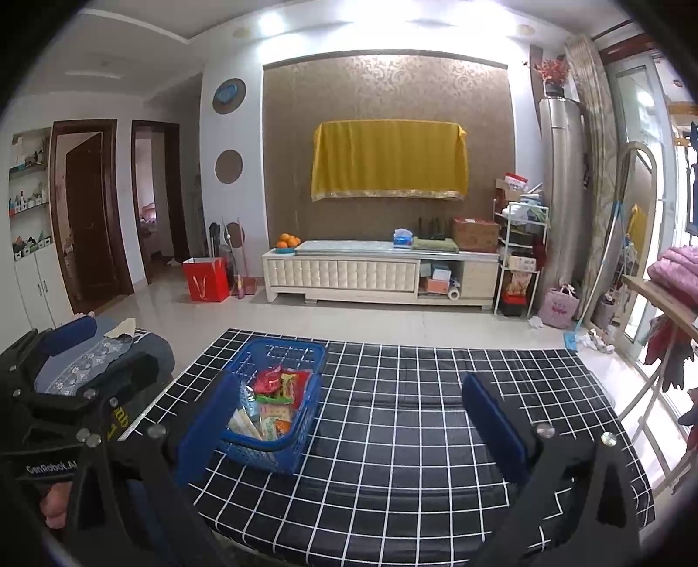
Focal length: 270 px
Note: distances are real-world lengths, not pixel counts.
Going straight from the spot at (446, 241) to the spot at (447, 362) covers 128 cm.
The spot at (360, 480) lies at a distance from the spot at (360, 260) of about 151 cm.
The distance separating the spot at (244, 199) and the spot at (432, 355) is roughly 202 cm.
